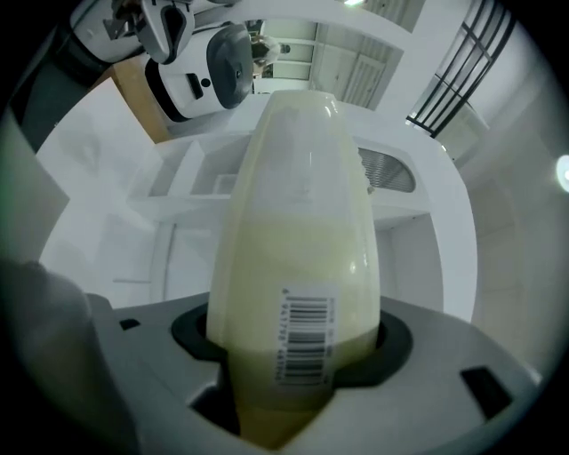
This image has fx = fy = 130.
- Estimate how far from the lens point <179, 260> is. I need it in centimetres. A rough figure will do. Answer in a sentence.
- Point <179, 260> sits about 50 centimetres away.
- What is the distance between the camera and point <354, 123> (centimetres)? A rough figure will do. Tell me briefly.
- 87 centimetres.
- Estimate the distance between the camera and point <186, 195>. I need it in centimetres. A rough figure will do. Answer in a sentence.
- I'd say 33 centimetres.
